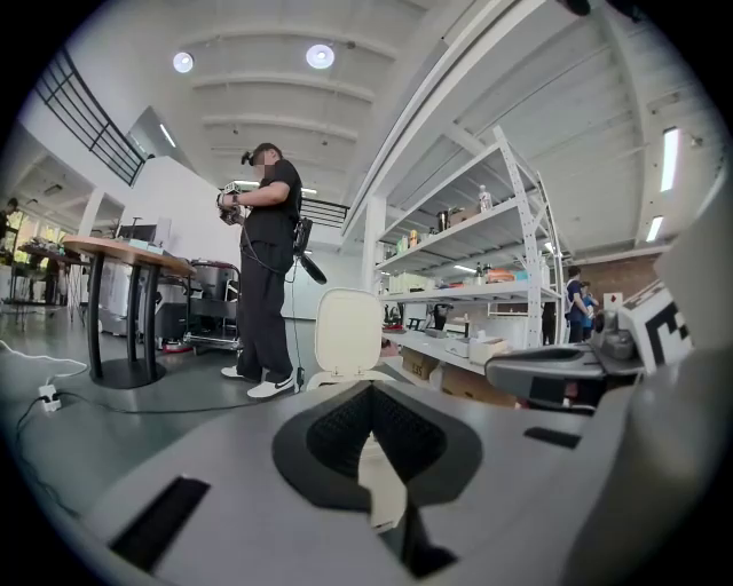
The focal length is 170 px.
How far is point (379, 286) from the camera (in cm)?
223.2
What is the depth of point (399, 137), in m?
1.592
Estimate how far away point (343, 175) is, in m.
5.473
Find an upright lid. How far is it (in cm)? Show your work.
Pixel: (347, 332)
Edge pixels: (315, 331), (381, 331)
Apparent size = 381 − 315 = 66 px
Real size ≈ 18.4 cm
Distance from the camera = focal length × real size ÷ apparent size = 170 × 18.4 ÷ 66 = 47.4 cm
